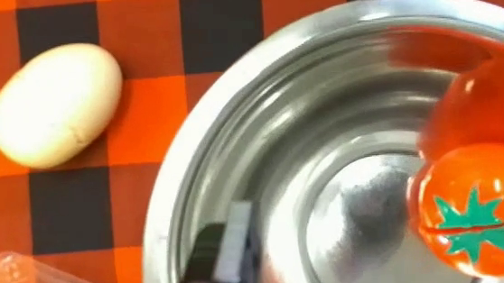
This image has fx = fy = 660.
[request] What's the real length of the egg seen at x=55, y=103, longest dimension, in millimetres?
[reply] 63
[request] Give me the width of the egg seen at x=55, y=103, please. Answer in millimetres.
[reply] 42
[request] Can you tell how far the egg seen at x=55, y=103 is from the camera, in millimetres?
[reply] 284
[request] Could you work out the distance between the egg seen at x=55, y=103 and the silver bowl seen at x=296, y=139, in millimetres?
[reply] 104
